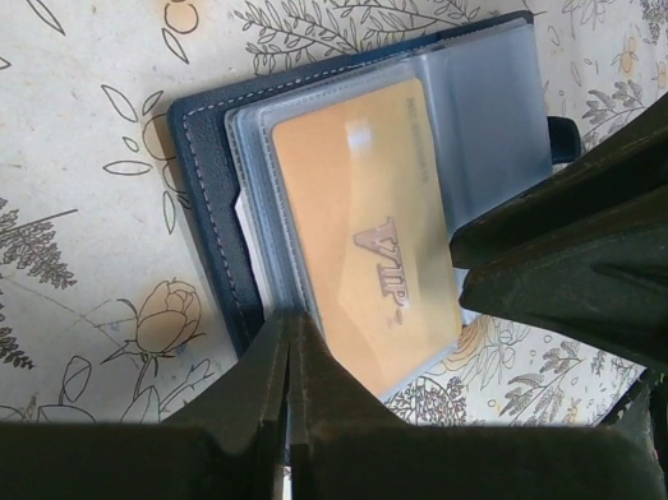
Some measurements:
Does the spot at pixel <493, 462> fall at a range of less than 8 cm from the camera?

yes

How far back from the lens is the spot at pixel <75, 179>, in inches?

4.6 in

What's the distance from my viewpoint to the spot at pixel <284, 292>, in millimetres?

144 mm

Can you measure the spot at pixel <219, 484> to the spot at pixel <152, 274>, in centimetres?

9.5 cm

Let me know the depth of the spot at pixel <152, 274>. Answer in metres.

0.129 m

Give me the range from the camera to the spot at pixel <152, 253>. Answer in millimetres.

129 mm

